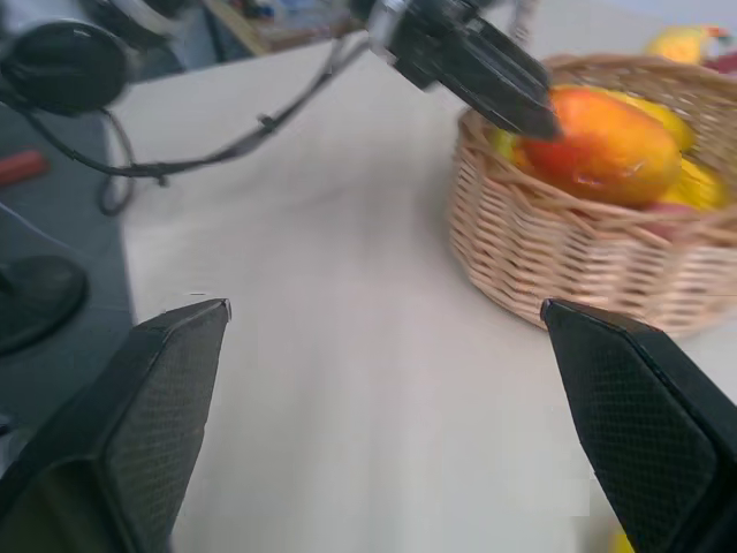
What distance separates pixel 463,257 from the camera in cm? Just the number. 29.9
Is pixel 188,461 farther from the camera than pixel 698,501? True or false? true
does pixel 200,394 exceed 20 cm in distance from the camera
True or false? false
How far does the camera sit from pixel 603,474 in cm? Just the number. 7.7
What's the range from the camera to pixel 644,183 in cm? Just the number. 24.0
For this image, determine the depth of pixel 539,127. In cm, please. Just the number. 21.9
Not the pixel distance, the real one: how far is pixel 698,501 from pixel 463,257 in cm? Just the number. 24.6
